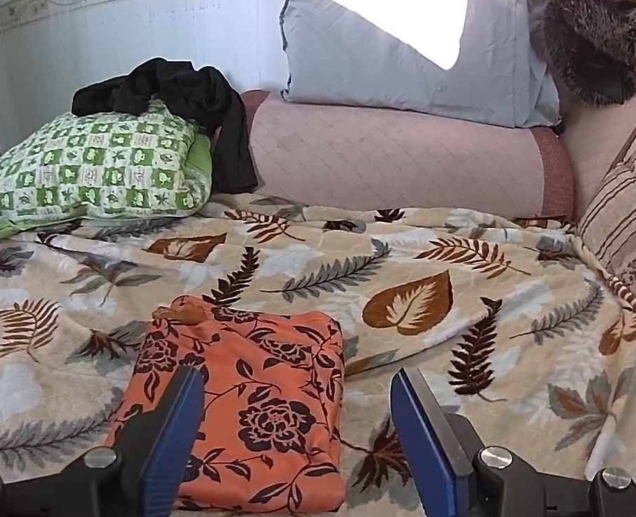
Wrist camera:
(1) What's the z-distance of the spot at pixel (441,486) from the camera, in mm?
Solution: 79mm
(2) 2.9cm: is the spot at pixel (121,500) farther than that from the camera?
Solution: yes
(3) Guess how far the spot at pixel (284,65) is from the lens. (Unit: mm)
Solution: 1017mm
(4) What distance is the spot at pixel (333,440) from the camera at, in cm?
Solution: 38.7cm
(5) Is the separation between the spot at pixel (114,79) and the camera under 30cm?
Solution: no
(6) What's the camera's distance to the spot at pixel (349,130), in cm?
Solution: 85.8cm
